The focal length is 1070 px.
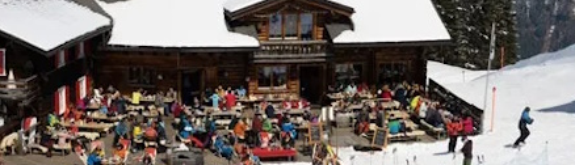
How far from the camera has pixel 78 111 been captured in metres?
33.5

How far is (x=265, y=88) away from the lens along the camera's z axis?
37.0 meters

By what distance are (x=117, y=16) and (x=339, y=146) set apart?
10.7 metres

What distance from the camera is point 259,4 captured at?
3579 centimetres

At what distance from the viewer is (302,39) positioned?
120 feet

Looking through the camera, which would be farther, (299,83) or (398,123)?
(299,83)

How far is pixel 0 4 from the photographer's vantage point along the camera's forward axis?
3278cm

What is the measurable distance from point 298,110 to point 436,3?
3396cm

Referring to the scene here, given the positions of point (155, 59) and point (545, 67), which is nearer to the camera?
point (155, 59)

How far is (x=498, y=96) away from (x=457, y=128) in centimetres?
1573

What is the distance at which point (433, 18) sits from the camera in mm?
37655

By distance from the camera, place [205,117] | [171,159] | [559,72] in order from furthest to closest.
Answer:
[559,72], [205,117], [171,159]

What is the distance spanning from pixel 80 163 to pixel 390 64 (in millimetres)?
13342

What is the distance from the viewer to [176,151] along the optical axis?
28355 mm

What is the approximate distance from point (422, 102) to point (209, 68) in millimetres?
7487

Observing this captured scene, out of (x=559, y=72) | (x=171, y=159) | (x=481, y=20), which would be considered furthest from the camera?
(x=481, y=20)

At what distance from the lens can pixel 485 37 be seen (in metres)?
68.5

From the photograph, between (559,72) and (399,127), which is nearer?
(399,127)

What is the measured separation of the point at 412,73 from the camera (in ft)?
124

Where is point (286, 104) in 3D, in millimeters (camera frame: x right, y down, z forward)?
(-12, 692, 34333)

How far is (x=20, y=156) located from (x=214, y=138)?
5.19m

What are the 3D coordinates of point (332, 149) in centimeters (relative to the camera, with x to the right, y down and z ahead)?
(116, 172, 2729)

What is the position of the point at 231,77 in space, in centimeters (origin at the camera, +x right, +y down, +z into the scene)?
(-190, -16, 3688)
